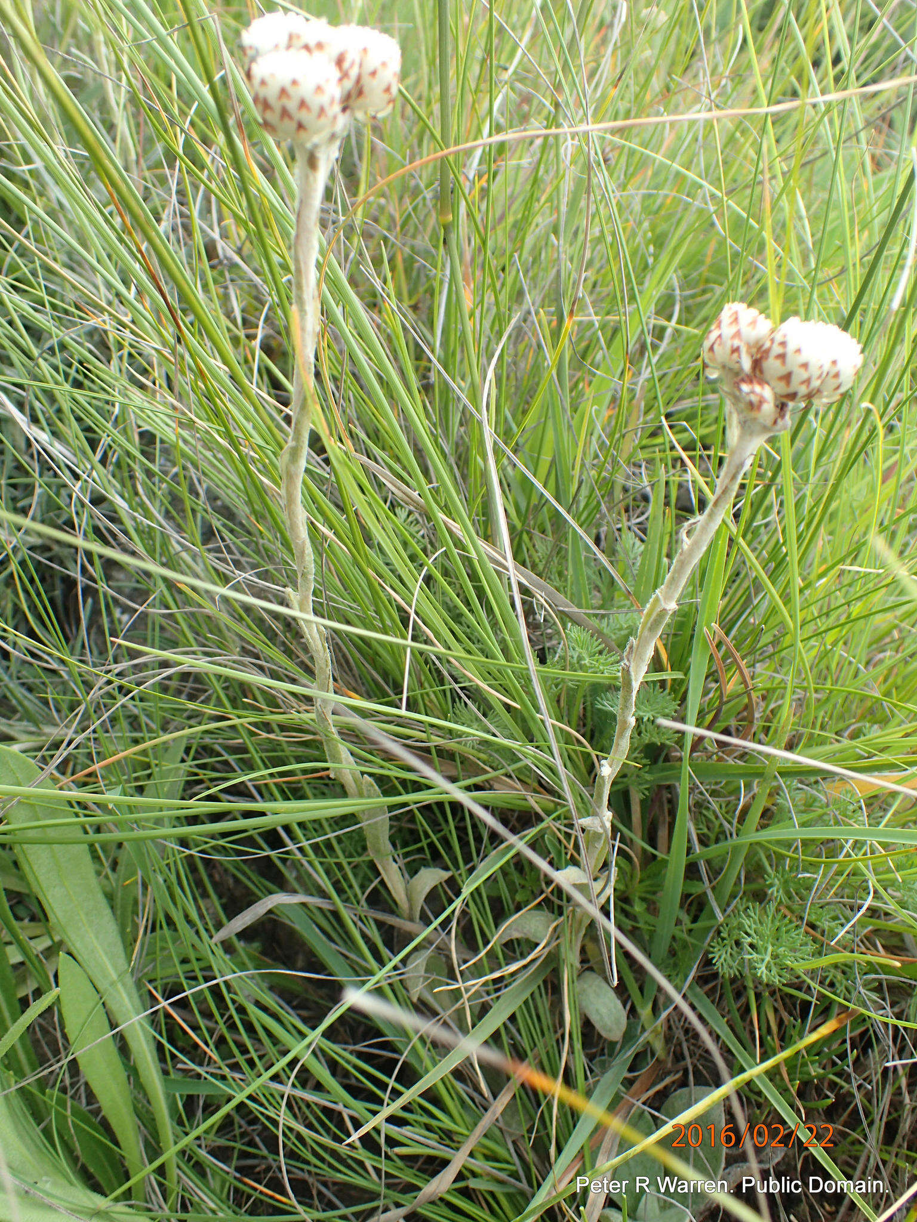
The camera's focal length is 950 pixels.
Guess how far the cluster of flower heads seen at (318, 76) is from the lens.
a. 120 mm b. 260 mm
a
I need to know which is nearer the camera, the plant stem seen at (298, 518) or the brown-patterned flower head seen at (297, 95).
a. the brown-patterned flower head b. the plant stem
a
Judging by the image, how wide do you think the brown-patterned flower head seen at (297, 95) is?
a. 14 mm b. 29 mm
a
will need to grip the plant stem seen at (298, 518), how wide is it
I need it in mm.
3 mm
